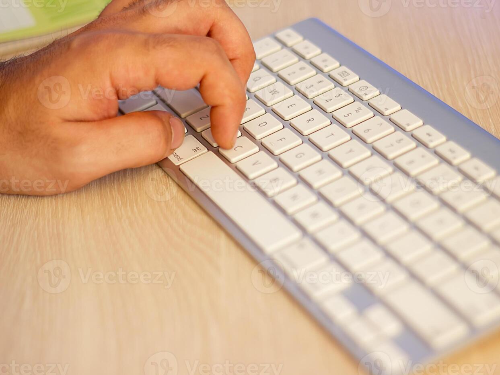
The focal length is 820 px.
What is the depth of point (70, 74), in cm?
52.1
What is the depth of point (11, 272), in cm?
48.0
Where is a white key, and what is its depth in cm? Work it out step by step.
Pixel: (239, 199)
Opposite edges: (190, 160), (288, 244)
Apparent span = sqrt((288 - 190)^2 + (244 - 160)^2) = 129 px
Physical span ≈ 7.7 cm
Depth = focal length * physical span / apparent span = 820 * 7.7 / 129 = 48.9 cm
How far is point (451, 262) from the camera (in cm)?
43.6
